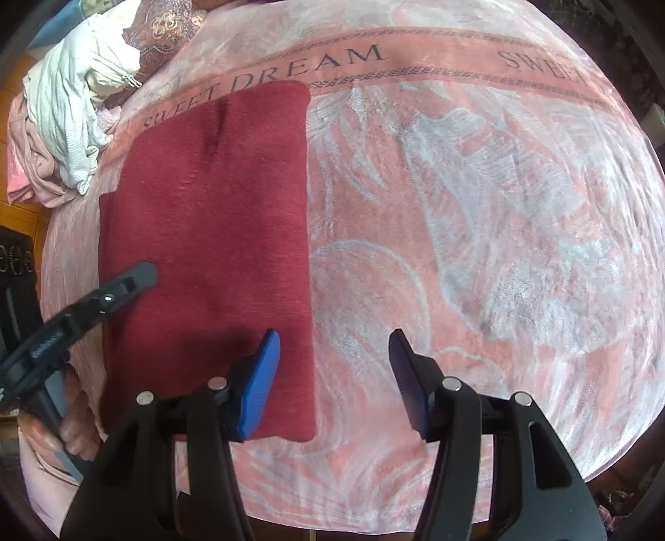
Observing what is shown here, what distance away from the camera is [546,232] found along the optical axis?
168 millimetres

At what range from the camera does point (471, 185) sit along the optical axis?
186 mm

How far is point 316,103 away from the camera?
23.0 cm

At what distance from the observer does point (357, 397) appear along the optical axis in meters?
0.184

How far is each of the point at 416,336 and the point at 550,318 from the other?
126 millimetres

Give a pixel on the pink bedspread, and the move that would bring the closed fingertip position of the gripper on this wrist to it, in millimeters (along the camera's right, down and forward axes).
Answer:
(457, 208), offset (99, -89, 58)

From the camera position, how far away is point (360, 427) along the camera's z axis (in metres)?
0.181

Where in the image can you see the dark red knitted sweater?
(208, 233)

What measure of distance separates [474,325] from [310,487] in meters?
0.209

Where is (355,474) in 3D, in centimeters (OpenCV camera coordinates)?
(1.8, 17.6, 17.3)

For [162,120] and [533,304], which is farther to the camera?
[162,120]

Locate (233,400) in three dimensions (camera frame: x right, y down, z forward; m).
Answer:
(-0.032, 0.040, 0.070)

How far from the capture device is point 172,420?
5.9 centimetres

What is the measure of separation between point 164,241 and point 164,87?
0.466 m

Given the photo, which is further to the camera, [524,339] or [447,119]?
[447,119]

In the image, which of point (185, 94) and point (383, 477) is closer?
point (383, 477)

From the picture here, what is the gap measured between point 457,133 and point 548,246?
0.433 feet

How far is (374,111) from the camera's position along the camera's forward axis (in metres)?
0.216

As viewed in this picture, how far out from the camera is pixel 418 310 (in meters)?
0.183
